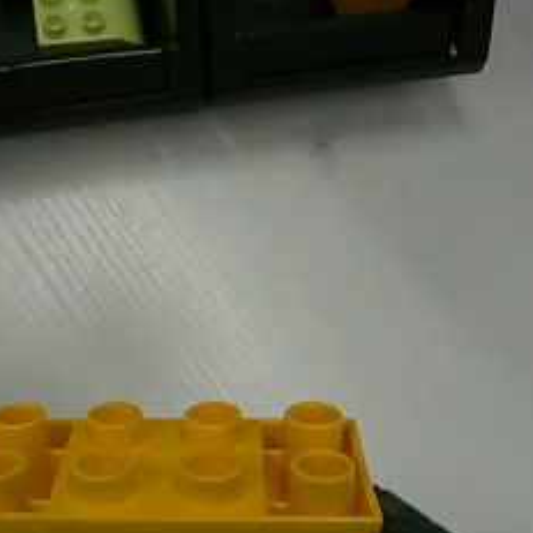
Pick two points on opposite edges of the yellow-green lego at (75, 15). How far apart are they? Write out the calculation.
Actual size ~ 4.3 cm
Opposite edges: (36, 19), (137, 10)
Size in pixels = sqrt((137 - 36)**2 + (19 - 10)**2) = 101 px
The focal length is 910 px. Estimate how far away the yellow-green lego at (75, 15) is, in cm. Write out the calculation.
Distance from the camera = focal length * actual size / size in pixels = 910 * 4.3 / 101 = 38.7 cm
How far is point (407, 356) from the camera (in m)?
0.364
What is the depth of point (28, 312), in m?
0.362
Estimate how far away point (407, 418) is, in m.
0.356
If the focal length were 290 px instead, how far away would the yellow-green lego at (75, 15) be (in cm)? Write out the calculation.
Distance from the camera = focal length * actual size / size in pixels = 290 * 4.3 / 101 = 12.3 cm
